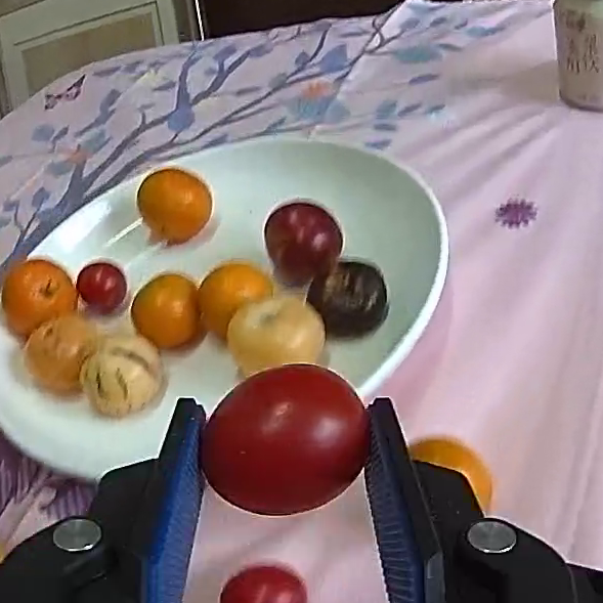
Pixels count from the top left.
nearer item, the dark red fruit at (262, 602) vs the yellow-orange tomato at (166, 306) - the dark red fruit
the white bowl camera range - 341 mm
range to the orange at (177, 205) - 373 mm
